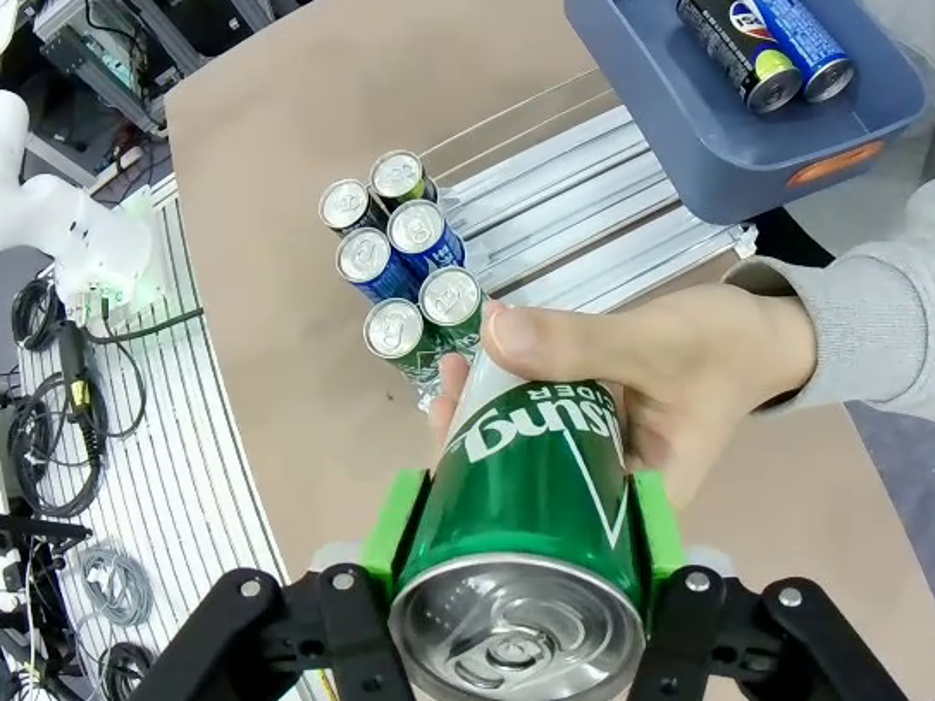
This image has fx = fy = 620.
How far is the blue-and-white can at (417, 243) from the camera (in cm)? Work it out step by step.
Physical span ≈ 4.7 cm
Opposite edges: (401, 255), (447, 224)
Apparent span = √((447 − 401)² + (255 − 224)²) = 55 px
Depth = focal length × physical span / apparent span = 620 × 4.7 / 55 = 53.0 cm
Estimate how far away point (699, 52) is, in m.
0.448
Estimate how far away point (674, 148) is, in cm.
38.1
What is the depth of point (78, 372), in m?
0.833
